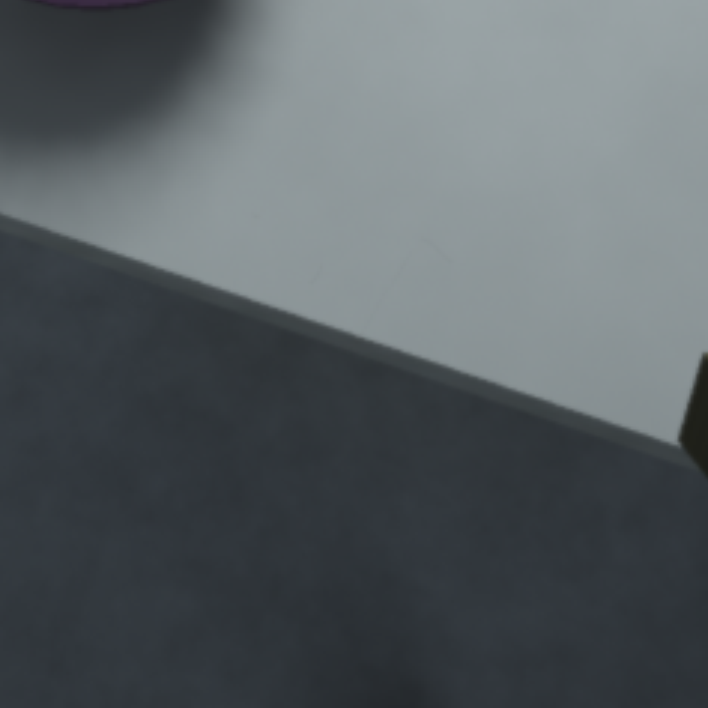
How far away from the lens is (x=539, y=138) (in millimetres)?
251

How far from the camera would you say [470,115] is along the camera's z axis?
0.815 ft

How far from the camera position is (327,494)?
112.7 centimetres

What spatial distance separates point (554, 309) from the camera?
250mm

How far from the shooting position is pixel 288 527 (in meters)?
1.12

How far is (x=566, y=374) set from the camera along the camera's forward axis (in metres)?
0.25

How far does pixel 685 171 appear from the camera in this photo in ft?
0.84

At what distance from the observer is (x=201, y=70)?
0.775 ft
